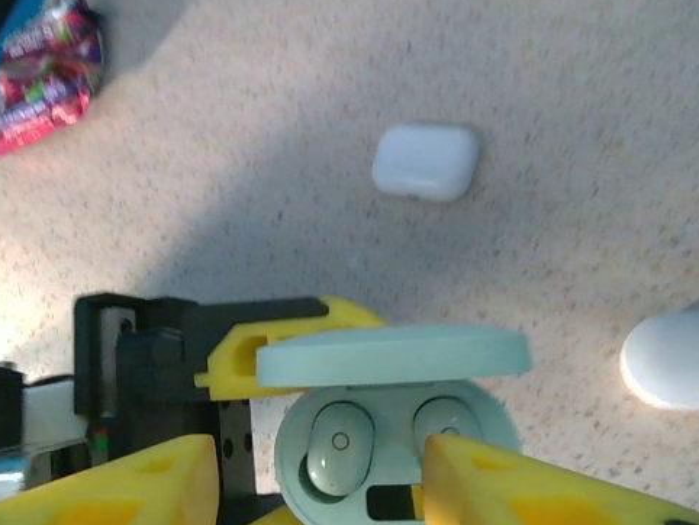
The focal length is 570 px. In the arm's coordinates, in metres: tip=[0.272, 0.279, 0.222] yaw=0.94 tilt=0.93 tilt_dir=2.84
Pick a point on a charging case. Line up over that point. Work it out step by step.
Charging case: pixel (389, 476)
Spot straight below the gripper: (399, 473)
Offset right in the picture ≈ -0.002 m
Offset up in the picture ≈ 0.000 m
Picture right, in the arm's axes = (cos(yaw), sin(yaw)) = (cos(0.94), sin(0.94)) = (0.590, 0.808)
Picture up, in the arm's axes = (-sin(yaw), cos(yaw)) = (-0.808, 0.590)
Move = offset right × picture right + offset up × picture up = -0.002 × (0.590, 0.808) + 0.000 × (-0.808, 0.590) = (-0.001, -0.002) m
New position = tip + move = (0.272, 0.279) + (-0.001, -0.002) = (0.271, 0.277) m
Length of the move = √((-0.001)² + (-0.002)²) = 0.002 m
Lined up already (within 0.02 m)? 0.002 < 0.02, so yes
